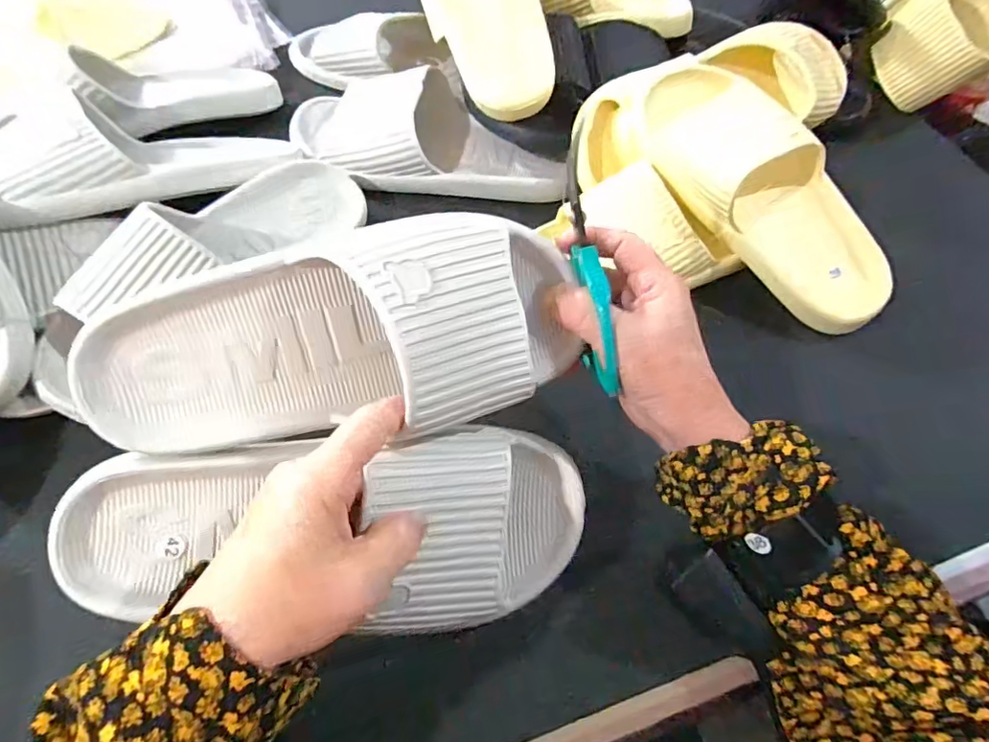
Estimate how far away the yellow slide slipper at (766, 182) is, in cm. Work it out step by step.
Opposite edges: (655, 81), (882, 308)
Actual span across the line of sight ≈ 25.6 cm
Span in the image = √((882 - 655)² + (308 - 81)²) = 321 px
Focal length ≈ 550 px
Distance from the camera = focal length × actual span / span in the image = 550 × 25.6 / 321 = 43.9 cm
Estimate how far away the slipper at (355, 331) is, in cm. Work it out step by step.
Opposite edges: (74, 403), (572, 280)
Actual span across the line of sight ≈ 25.4 cm
Span in the image = √((572 - 74)² + (403 - 280)²) = 513 px
Distance from the camera = focal length × actual span / span in the image = 550 × 25.4 / 513 = 27.2 cm
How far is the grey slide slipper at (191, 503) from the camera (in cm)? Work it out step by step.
Opposite edges: (46, 553), (586, 513)
Actual span across the line of sight ≈ 29.4 cm
Span in the image = √((586 - 46)² + (553 - 513)²) = 541 px
Distance from the camera = focal length × actual span / span in the image = 550 × 29.4 / 541 = 29.9 cm
